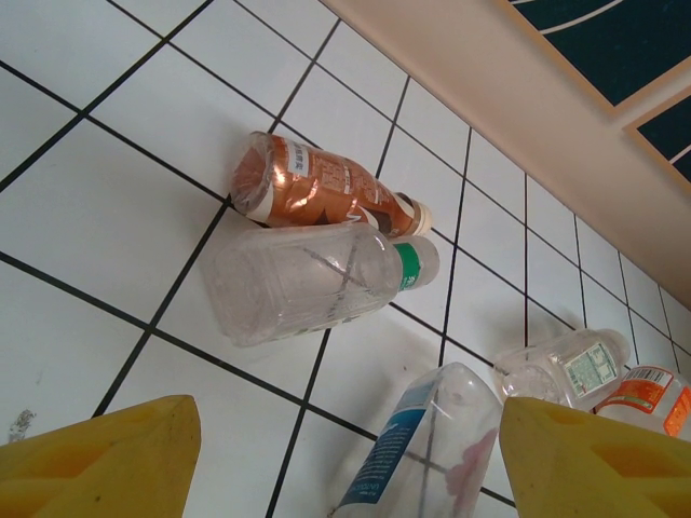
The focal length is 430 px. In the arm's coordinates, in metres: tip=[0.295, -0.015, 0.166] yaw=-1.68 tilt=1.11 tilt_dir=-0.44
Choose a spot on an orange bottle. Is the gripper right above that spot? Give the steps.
Orange bottle: pixel (314, 189)
Spot straight below the gripper: (170, 470)
Gap right in the image ≈ 0.039 m
Gap up in the image ≈ 0.152 m
Image right, in the arm's axes = (cos(yaw), sin(yaw)) = (cos(-1.68), sin(-1.68)) = (-0.109, -0.994)
Image up, in the arm's axes = (-sin(yaw), cos(yaw)) = (0.994, -0.109)
Move = gap right × image right + gap up × image up = 0.039 × (-0.109, -0.994) + 0.152 × (0.994, -0.109) = (0.147, -0.055) m
Goal = tip + move = (0.295, -0.015) + (0.147, -0.055) = (0.442, -0.070) m
Distance to move = √(0.147² + (-0.055)²) = 0.157 m
Lined up (within 0.02 m)? 0.157 ≥ 0.02, so no
